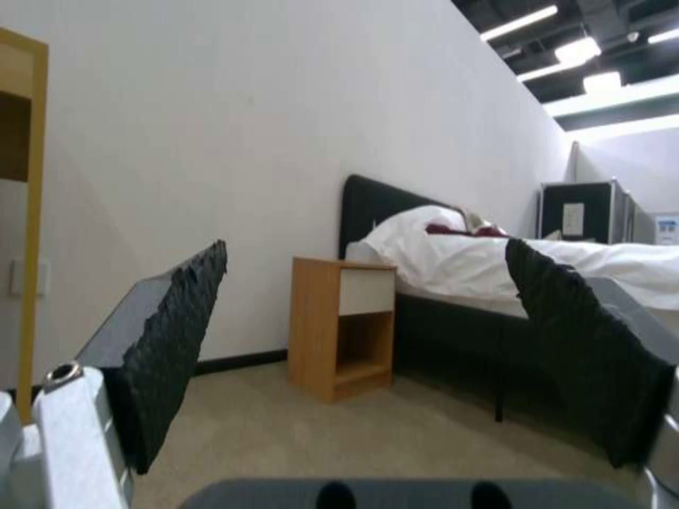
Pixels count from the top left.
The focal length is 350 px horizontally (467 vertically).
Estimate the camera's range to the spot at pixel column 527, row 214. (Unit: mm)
3903mm
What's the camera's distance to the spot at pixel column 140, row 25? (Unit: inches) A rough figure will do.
53in
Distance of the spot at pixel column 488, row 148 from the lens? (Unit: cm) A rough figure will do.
316cm
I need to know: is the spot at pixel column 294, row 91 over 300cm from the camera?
no
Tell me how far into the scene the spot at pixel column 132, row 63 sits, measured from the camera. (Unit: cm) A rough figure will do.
134cm
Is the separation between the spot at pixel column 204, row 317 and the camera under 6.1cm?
no
